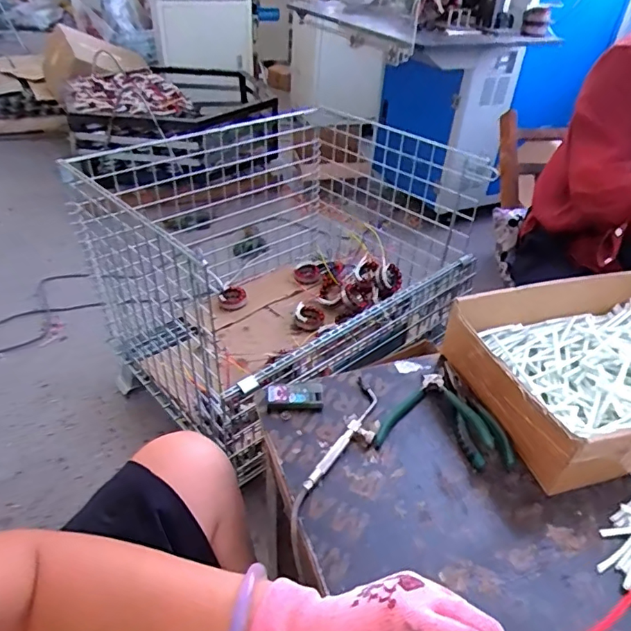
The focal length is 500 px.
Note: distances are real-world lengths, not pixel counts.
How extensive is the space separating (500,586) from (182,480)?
0.334m

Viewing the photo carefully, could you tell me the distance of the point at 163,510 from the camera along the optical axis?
0.497 metres

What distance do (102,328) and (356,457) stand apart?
43.67 inches

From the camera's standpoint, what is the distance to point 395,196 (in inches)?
56.51

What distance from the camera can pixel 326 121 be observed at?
152.1 centimetres

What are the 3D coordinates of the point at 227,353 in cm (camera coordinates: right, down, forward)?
(-22.7, 9.7, 128.8)

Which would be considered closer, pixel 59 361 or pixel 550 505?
pixel 550 505

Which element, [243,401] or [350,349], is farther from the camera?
[350,349]

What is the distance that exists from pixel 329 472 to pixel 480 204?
0.970 m

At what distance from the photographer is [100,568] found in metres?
0.338

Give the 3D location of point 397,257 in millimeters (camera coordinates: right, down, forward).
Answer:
(246, -173, 1497)

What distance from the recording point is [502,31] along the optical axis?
1663 millimetres

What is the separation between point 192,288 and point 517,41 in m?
1.460

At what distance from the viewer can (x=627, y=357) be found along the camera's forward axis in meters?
0.637

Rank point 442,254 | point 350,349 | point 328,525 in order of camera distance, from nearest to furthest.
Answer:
point 328,525
point 350,349
point 442,254

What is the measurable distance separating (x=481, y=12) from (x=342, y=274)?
1.007m

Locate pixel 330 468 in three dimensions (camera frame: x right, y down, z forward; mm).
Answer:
(16, 164, 536)

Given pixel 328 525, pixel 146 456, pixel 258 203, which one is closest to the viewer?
pixel 328 525

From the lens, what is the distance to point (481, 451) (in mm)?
564

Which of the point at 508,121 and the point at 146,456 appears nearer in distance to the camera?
the point at 146,456

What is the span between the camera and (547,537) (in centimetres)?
49.2

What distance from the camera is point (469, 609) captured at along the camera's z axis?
0.265 metres

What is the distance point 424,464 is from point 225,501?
224 millimetres
